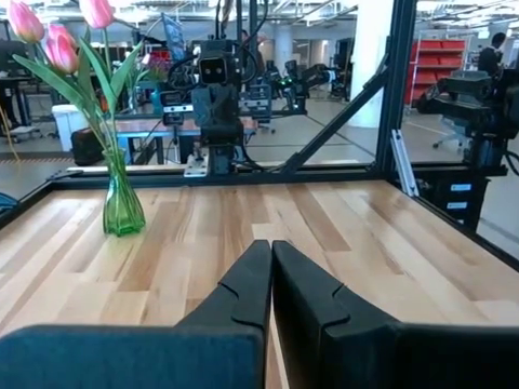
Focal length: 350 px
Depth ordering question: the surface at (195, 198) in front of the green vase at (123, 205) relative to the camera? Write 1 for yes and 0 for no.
0
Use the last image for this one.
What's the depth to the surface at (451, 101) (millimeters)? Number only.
831
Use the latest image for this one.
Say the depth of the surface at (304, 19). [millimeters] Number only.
3866
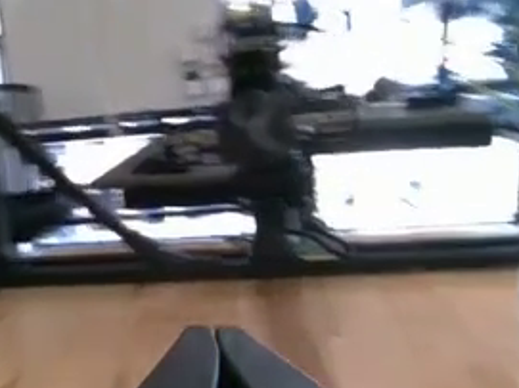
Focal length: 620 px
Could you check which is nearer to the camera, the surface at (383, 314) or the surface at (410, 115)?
surface at (383, 314)
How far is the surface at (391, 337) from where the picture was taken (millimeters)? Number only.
596
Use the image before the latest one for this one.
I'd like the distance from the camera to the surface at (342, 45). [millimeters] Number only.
3958
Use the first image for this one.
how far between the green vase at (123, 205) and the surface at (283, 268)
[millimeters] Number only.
492
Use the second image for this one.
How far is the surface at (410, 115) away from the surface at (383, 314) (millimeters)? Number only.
594
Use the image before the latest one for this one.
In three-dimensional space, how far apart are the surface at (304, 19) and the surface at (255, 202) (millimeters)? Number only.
3778
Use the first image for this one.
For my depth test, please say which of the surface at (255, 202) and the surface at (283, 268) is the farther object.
surface at (255, 202)
